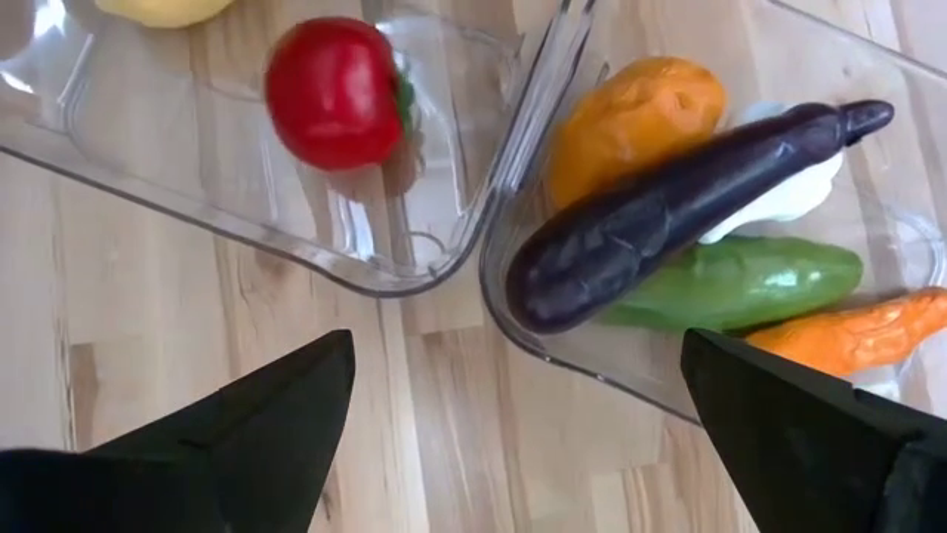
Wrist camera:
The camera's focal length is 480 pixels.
Q1. Which is closest to the pincers, the eggplant at (600, 246) or the red tomato?
A1. eggplant

Q2. How far do the arm's fingertips sit from the orange carrot at (850, 341) (millimeters)? Number only.
A2. 207

Q3. Find the left/right offset of the green cucumber relative to the tips of the gripper. Answer in millimeters.
A3. right by 113

Q4. 50 mm forward along the gripper axis — would that still leave it short of the green cucumber? Yes or no?
A4. yes

